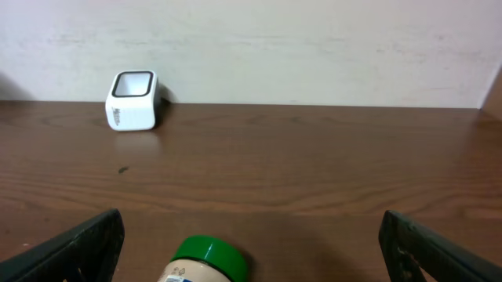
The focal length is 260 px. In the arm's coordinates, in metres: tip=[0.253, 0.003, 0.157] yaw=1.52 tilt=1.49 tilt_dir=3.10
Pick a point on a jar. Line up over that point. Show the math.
Jar: at (208, 261)
Going straight down, the gripper lands: below the picture
Error right in the picture ≈ -0.034 m
Error up in the picture ≈ 0.059 m
Picture right, in the arm's axes = (cos(yaw), sin(yaw)) = (cos(1.52), sin(1.52)) = (0.051, 0.999)
Picture up, in the arm's axes = (-sin(yaw), cos(yaw)) = (-0.999, 0.051)
Move = error right × picture right + error up × picture up = -0.034 × (0.051, 0.999) + 0.059 × (-0.999, 0.051) = (-0.061, -0.031) m
Goal = tip + move = (0.253, 0.003) + (-0.061, -0.031) = (0.192, -0.028) m
Length of the move = √((-0.061)² + (-0.031)²) = 0.068 m
Already lined up (within 0.02 m)? 0.068 ≥ 0.02, so no
